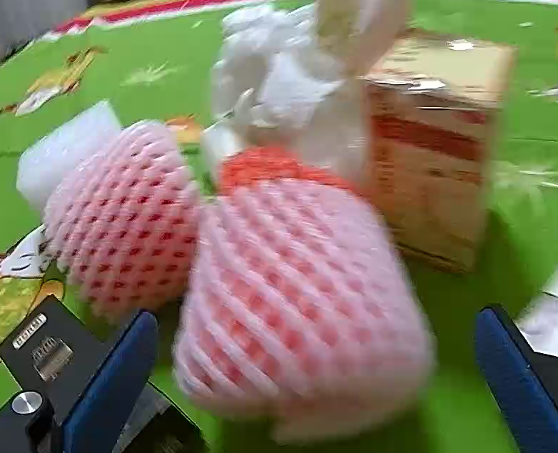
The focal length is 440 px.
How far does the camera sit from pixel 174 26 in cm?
50.6

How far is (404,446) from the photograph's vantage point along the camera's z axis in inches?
5.72

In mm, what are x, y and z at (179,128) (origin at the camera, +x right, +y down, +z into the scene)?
(-76, -73, 323)

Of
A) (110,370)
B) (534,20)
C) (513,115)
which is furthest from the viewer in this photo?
(534,20)

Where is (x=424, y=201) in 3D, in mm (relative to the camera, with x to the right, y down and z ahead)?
(60, -10, 175)

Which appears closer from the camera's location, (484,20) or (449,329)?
(449,329)

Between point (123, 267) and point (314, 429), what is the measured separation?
0.325ft

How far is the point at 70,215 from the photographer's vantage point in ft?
0.576

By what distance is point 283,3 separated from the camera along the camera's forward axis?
0.501m

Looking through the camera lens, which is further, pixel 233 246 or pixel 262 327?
pixel 233 246

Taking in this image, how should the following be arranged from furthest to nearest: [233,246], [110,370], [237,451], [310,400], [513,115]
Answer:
[513,115]
[237,451]
[233,246]
[310,400]
[110,370]

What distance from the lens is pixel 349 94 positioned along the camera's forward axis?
0.623 ft

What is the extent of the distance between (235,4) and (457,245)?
1.586 feet

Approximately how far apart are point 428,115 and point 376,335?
78 mm

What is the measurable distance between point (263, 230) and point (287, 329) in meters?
0.034

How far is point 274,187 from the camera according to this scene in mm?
145

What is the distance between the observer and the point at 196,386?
0.389 ft

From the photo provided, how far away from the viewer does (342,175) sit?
191 mm

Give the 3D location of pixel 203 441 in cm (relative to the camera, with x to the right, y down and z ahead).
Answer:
(-3.0, 8.3, 15.4)

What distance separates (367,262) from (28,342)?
0.138 m

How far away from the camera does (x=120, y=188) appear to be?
0.567ft

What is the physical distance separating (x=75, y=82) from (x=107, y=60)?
1.94 inches

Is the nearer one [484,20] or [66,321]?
[66,321]
